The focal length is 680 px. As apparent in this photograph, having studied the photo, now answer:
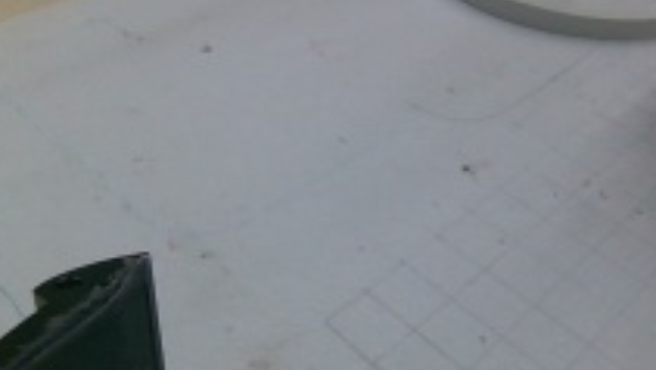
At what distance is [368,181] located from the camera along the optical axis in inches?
11.32

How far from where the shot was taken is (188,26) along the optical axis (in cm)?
38.3

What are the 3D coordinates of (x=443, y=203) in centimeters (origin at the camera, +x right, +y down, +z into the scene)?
(4.8, 0.8, 27.6)

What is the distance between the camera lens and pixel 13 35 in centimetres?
37.7

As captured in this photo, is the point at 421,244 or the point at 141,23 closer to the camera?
the point at 421,244

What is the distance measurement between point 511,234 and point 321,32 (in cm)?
17.1

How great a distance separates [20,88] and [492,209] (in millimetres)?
227

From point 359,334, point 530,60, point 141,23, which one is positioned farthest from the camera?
point 141,23

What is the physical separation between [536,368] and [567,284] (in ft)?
0.134

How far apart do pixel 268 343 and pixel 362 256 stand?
0.166 ft

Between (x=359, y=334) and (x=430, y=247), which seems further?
(x=430, y=247)

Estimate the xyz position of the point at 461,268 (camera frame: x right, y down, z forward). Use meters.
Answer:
(0.051, 0.032, 0.250)

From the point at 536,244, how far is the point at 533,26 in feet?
0.557

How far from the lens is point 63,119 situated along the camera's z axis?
322mm

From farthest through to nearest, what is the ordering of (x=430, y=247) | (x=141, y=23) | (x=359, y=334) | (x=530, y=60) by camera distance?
(x=141, y=23), (x=530, y=60), (x=430, y=247), (x=359, y=334)

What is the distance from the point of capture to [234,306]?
24.0cm

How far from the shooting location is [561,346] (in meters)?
0.222

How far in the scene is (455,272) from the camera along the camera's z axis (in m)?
0.249

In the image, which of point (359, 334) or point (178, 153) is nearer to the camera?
point (359, 334)

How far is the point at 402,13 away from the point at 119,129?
171 millimetres

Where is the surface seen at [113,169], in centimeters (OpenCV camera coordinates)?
(-8.8, -0.6, 29.6)

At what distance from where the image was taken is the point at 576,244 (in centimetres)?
25.7

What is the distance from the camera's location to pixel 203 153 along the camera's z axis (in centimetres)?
30.2
